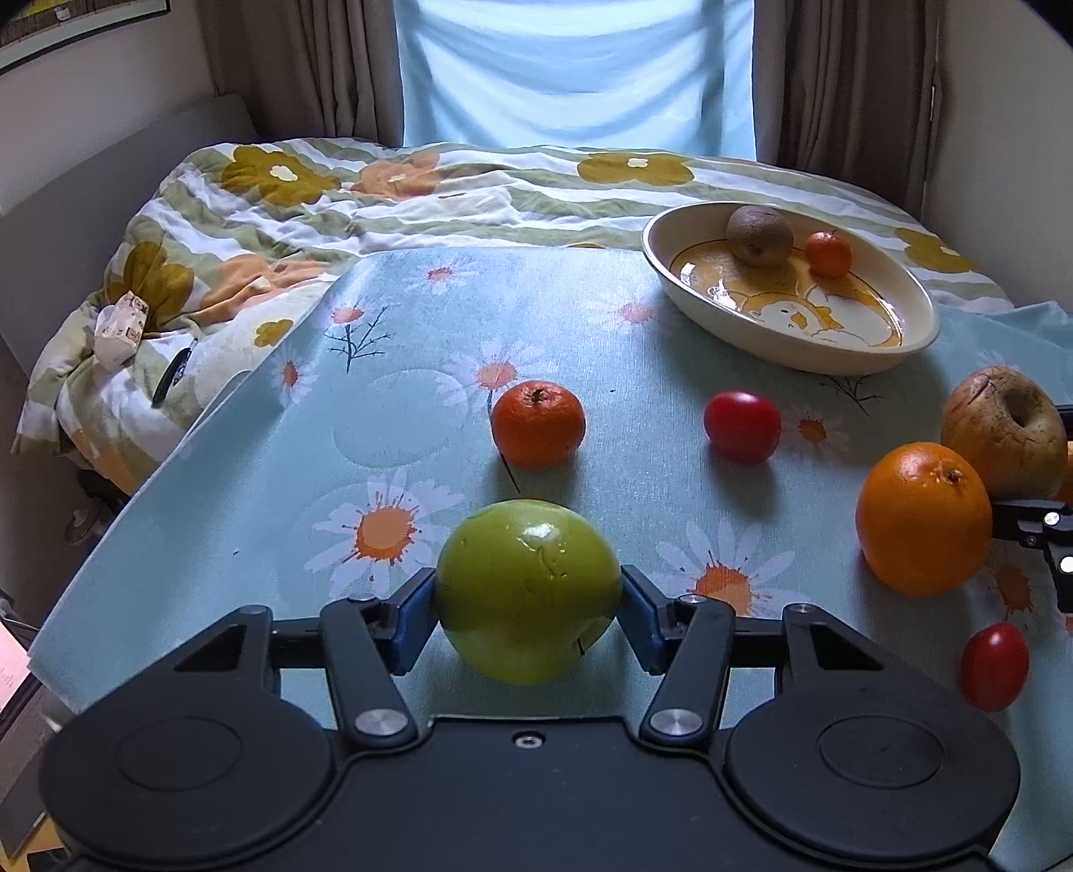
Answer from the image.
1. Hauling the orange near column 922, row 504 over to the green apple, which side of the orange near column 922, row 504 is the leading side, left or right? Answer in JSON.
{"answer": "left"}
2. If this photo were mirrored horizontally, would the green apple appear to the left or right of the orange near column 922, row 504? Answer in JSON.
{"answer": "right"}
